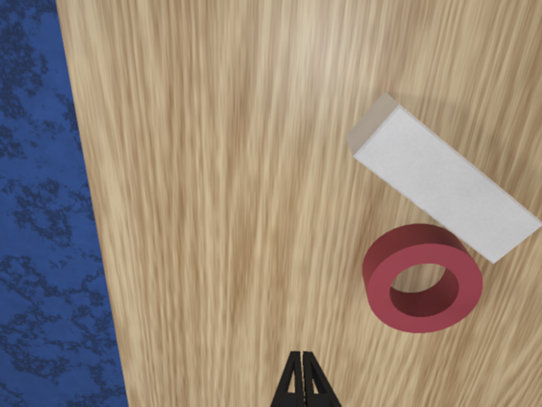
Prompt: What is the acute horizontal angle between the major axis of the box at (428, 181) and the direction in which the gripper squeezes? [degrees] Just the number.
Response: 35

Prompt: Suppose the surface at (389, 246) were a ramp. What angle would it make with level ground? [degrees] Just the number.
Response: 90

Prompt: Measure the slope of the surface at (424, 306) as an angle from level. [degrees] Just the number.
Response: 90

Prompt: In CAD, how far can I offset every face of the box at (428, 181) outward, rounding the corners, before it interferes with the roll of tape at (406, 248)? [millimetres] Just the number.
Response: 6

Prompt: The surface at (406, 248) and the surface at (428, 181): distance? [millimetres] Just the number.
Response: 38

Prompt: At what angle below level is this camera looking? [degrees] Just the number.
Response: 64

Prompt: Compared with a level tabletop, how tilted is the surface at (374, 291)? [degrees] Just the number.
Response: 0

